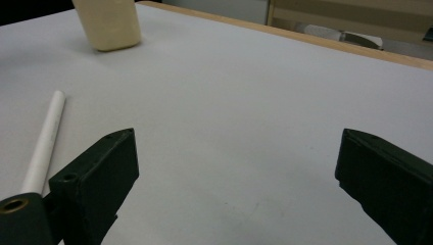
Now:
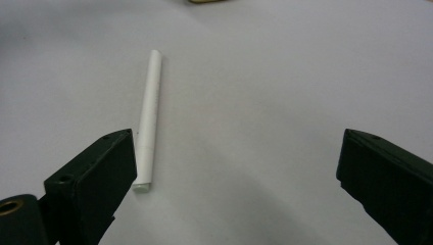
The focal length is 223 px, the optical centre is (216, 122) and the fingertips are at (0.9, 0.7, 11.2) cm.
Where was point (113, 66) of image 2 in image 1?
[16, 109]
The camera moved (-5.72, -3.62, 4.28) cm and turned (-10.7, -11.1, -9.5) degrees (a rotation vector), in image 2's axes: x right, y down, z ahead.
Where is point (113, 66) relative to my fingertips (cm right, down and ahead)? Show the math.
In image 1: (16, 109)
Lens distortion: small, but the parallax is too slight for a reliable depth
Depth ≈ 22.7 cm
Right of the camera = (x − centre x) × depth / focal length = (113 − 216) × 22.7 / 223 = -10.5 cm
Down from the camera = (y − centre y) × depth / focal length = (66 − 122) × 22.7 / 223 = -5.7 cm
Offset = (right, down, depth) − fingertips = (-10.5, -5.7, 22.7) − (0.9, 0.7, 11.2) = (-11.4, -6.4, 11.5) cm
Between the fingers? no
